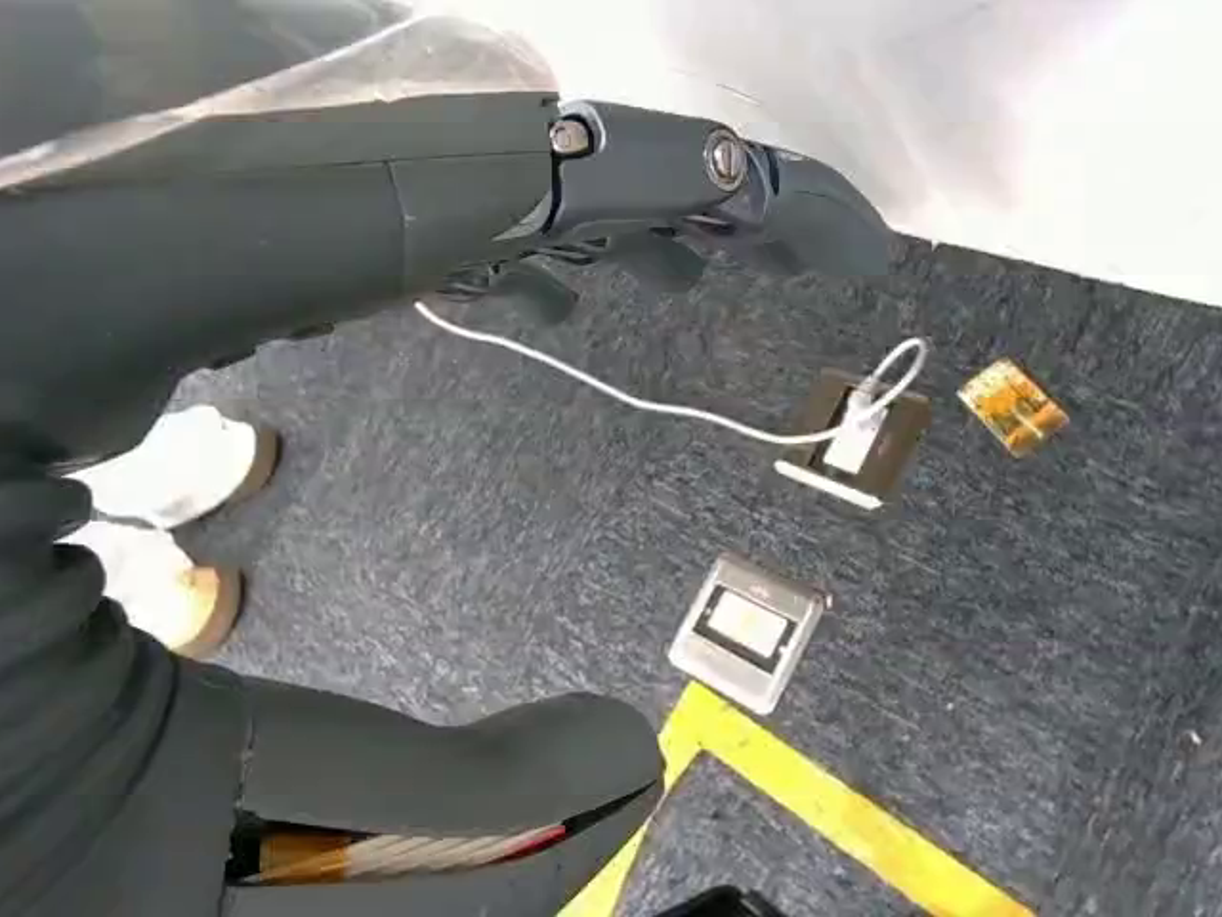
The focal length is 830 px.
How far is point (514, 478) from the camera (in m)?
0.779
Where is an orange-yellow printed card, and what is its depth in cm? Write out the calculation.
Location: (1003, 396)
Opposite edges: (980, 375), (1045, 440)
Size in the image = √((1045 - 980)² + (440 - 375)²) = 92 px
Real size ≈ 6.7 cm
Depth = focal length × real size / size in the image = 830 × 6.7 / 92 = 60.4 cm
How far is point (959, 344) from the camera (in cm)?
63.0
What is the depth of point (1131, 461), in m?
0.542
